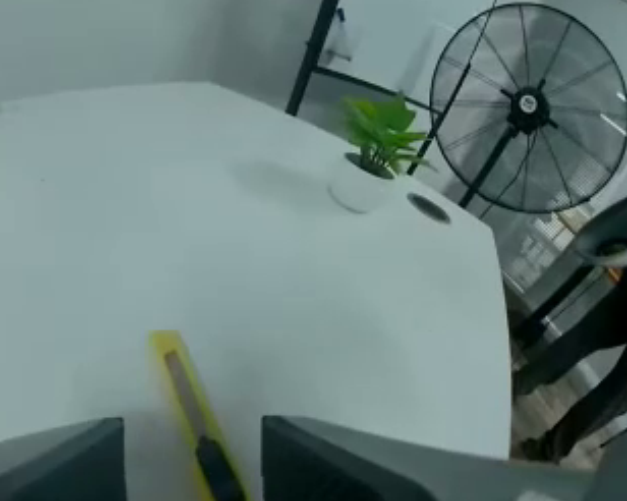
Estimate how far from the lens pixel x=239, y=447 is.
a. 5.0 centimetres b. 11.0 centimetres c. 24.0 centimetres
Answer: b. 11.0 centimetres
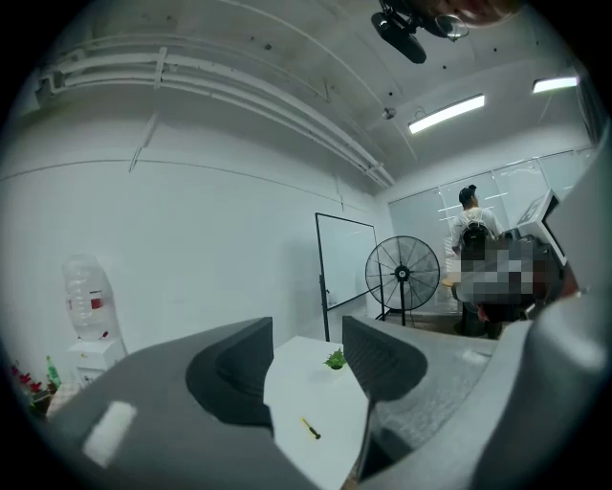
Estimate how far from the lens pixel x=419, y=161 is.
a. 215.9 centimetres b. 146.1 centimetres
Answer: a. 215.9 centimetres
